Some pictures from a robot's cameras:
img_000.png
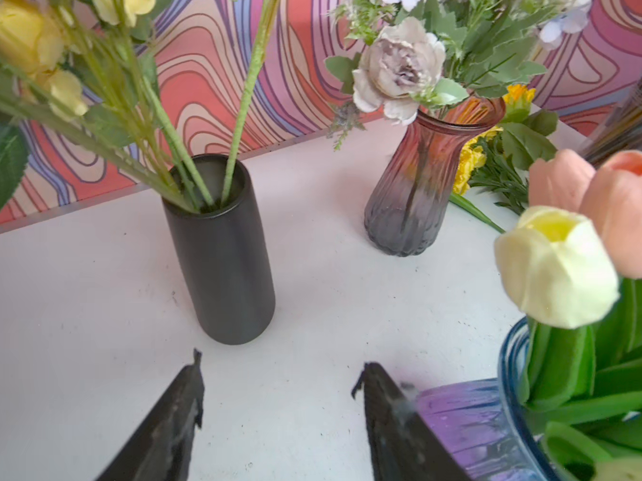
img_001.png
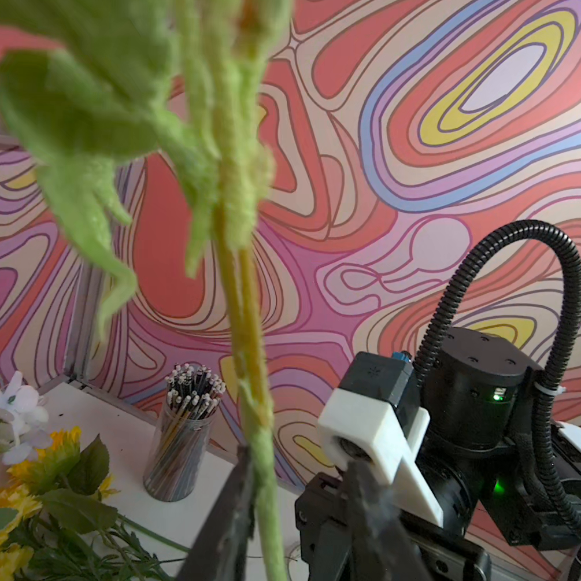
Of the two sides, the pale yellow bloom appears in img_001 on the left.
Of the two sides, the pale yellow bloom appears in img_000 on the left.
